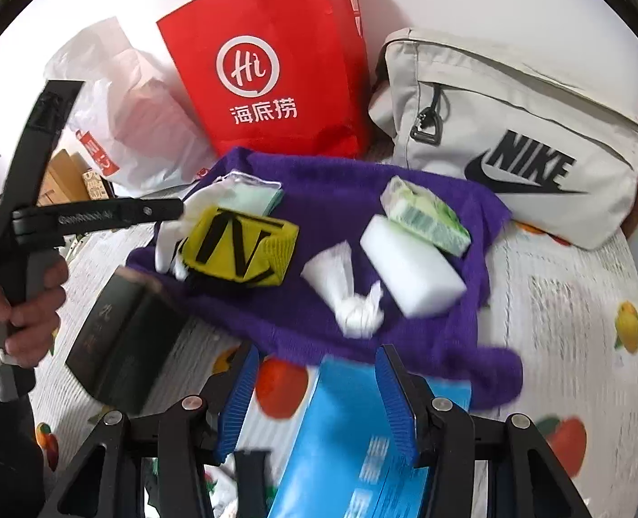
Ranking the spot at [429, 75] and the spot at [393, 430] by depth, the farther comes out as the spot at [429, 75].
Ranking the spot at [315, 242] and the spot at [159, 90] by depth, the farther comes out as the spot at [159, 90].
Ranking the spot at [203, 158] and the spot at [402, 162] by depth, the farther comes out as the spot at [203, 158].
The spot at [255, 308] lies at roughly nine inches from the camera.
